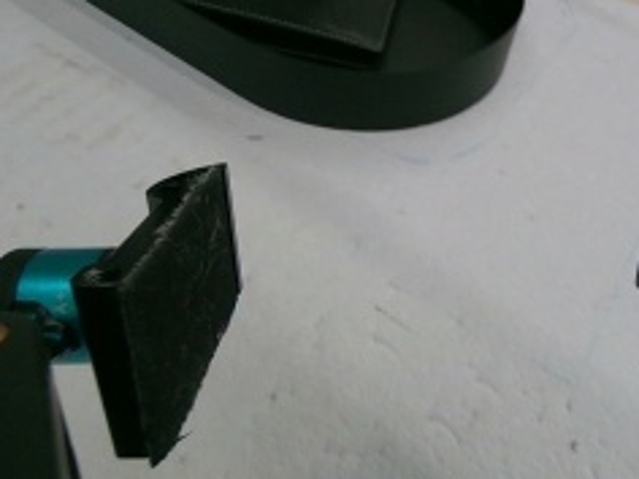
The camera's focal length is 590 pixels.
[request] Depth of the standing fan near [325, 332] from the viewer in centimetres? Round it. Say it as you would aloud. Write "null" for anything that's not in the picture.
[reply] null
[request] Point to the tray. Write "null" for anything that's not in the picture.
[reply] [415, 90]
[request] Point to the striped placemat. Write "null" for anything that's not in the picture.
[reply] null
